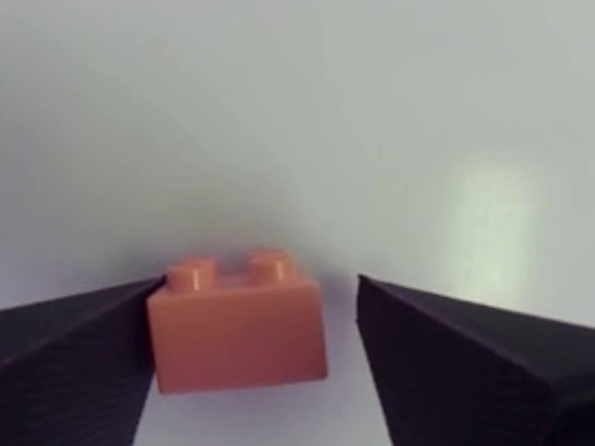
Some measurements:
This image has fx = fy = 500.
Camera-to-point (308,286) range?
10.3 cm.
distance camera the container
Not in view.
dist point (295,117) to the orange brick at (240,328)?
5.2 cm.
